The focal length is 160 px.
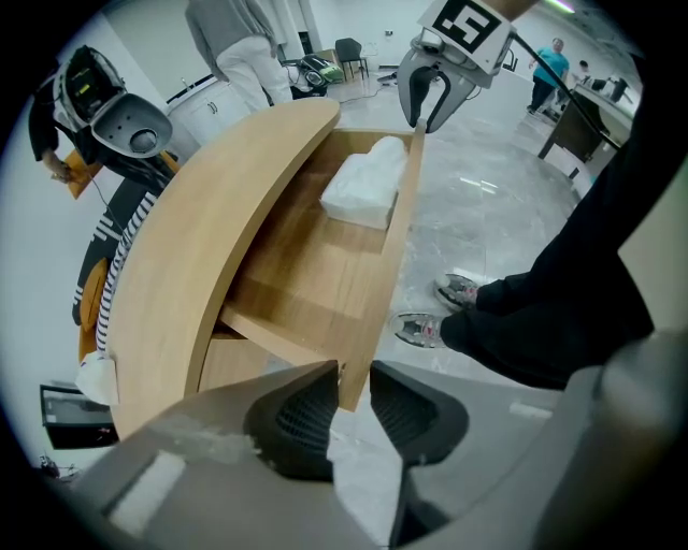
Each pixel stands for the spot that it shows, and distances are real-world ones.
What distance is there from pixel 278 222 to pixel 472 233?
694 millimetres

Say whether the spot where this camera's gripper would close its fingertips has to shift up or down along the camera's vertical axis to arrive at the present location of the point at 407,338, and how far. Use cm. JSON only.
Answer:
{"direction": "down", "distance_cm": 11.5}

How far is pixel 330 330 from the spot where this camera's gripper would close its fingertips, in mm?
48

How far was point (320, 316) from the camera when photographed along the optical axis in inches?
6.16

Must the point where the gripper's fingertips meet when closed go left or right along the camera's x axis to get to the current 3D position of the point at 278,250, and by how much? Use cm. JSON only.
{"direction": "left", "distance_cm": 9.4}

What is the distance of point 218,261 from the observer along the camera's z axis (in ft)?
0.39

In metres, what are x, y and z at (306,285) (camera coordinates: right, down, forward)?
(-0.044, 0.006, 0.169)

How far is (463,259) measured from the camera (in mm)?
522

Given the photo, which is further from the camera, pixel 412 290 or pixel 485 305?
pixel 412 290

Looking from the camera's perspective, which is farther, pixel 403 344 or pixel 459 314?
pixel 403 344

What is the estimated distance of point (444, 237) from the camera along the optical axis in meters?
0.56

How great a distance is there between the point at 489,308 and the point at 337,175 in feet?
1.54

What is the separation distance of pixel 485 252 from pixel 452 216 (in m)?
0.20

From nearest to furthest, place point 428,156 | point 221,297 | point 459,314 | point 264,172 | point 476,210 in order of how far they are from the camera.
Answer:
point 221,297, point 264,172, point 459,314, point 476,210, point 428,156

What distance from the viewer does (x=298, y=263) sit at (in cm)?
17.9

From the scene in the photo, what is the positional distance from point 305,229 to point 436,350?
1.645 ft

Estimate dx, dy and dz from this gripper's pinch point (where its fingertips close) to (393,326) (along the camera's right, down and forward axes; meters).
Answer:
(0.127, 0.083, 0.347)

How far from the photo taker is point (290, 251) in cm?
18.7

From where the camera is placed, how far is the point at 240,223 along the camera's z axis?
5.05 inches

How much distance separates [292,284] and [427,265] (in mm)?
501

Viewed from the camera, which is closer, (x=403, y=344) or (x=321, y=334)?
(x=321, y=334)

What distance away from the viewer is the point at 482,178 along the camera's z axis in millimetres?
631

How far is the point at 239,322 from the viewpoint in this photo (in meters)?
0.13

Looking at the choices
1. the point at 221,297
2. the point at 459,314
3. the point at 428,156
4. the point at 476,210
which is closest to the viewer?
the point at 221,297

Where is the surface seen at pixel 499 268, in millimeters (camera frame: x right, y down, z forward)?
(585, -45, 492)

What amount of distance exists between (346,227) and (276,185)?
0.09 metres

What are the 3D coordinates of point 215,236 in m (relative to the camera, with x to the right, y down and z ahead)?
(-0.130, -0.042, 0.131)
